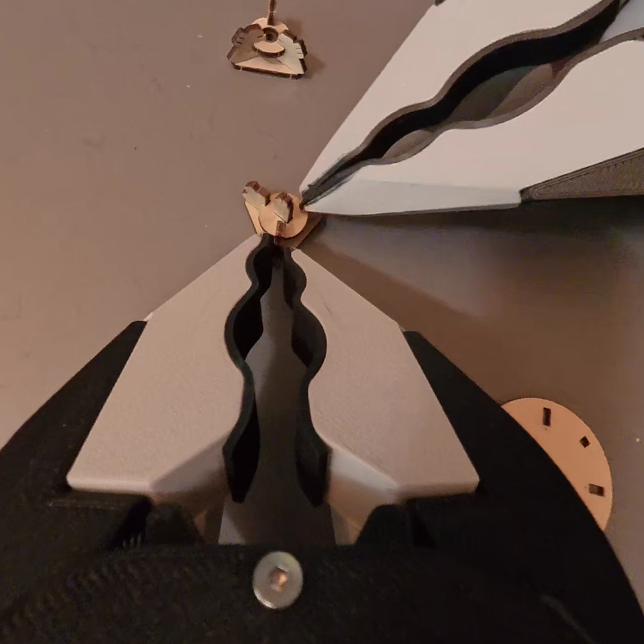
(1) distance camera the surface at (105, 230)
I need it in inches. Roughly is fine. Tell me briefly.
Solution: From where the picture was taken, the surface at (105, 230) is about 6 inches away.
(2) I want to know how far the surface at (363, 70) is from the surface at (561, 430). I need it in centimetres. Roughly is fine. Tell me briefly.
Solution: As the crow flies, the surface at (363, 70) to the surface at (561, 430) is 16 centimetres.
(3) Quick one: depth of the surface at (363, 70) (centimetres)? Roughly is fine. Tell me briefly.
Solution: The estimated depth of the surface at (363, 70) from the camera is 18 centimetres.
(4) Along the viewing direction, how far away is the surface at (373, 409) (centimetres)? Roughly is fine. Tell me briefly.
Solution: In camera coordinates, the surface at (373, 409) has a depth of 8 centimetres.
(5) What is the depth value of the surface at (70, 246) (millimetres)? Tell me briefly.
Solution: The surface at (70, 246) has a depth from the camera of 139 millimetres.
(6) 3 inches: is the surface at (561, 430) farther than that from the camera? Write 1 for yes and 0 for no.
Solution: 1
